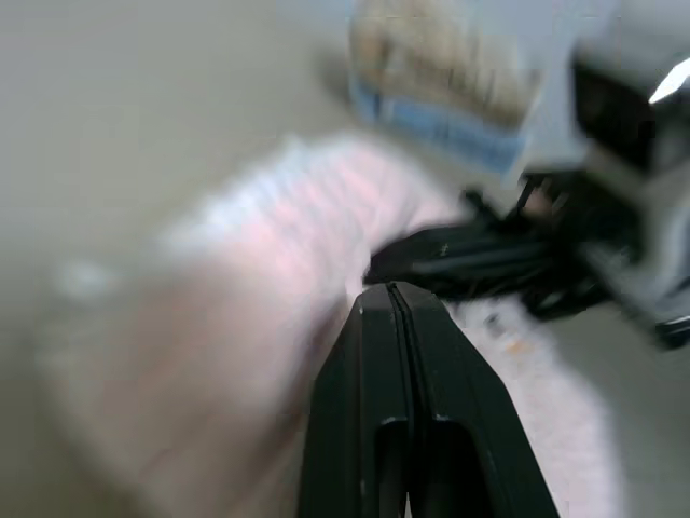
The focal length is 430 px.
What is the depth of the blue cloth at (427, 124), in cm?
37.2
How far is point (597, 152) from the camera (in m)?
0.150
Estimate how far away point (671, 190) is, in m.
0.124
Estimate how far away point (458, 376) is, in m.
0.064
